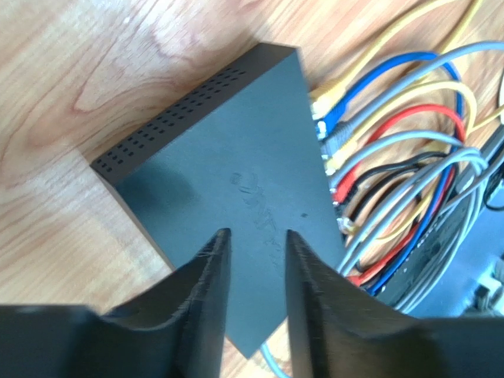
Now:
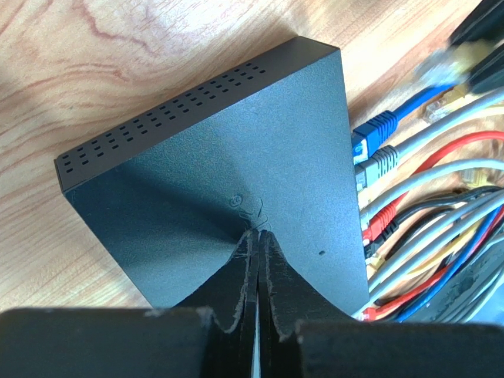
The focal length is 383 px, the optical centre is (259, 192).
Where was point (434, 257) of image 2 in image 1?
[406, 223]
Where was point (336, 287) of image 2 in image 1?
[335, 242]
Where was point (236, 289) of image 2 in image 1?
on the gripper
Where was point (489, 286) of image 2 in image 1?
[451, 246]
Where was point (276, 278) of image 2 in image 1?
on the gripper
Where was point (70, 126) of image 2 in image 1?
[140, 124]
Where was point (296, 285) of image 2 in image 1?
on the gripper
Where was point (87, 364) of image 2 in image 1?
on the gripper
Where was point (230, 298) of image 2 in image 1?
on the gripper
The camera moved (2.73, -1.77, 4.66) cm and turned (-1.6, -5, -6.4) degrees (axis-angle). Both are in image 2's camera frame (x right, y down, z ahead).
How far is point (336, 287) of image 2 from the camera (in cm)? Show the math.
Match in image 1: (335, 242)
Lens distortion: small
With the camera's turn undone = (335, 242) rotated by (1.6, 5, 6.4) degrees = (364, 242)
Shift in y = 242 - 287 = -45 px
Pixels from centre = 242 - 192 = 50 px
Depth = (focal length * move down - pixels from centre * move ahead) / shift = (383 * (-1.77) - 50 * 4.66) / (-45) = (-677.91 - 233) / (-45) = -910.91 / (-45) = 20.2 cm
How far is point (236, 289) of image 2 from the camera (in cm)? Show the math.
Match in image 1: it moves with the camera, so can't triangulate
Depth ≈ 8.8 cm
